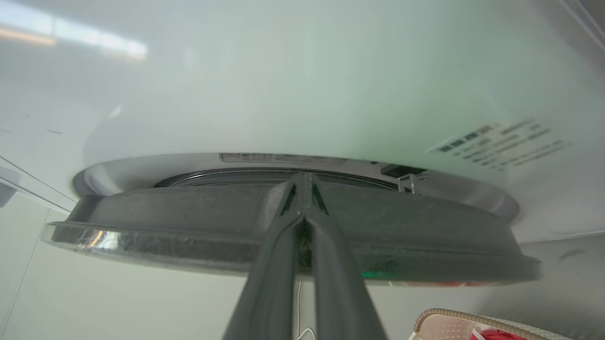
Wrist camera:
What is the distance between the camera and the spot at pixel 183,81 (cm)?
7.5cm

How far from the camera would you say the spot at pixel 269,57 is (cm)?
6.5cm

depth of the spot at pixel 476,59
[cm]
6.4cm

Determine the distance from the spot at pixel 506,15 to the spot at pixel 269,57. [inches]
2.4in

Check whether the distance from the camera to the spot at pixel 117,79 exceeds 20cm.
No

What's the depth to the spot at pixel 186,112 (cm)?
8.9cm

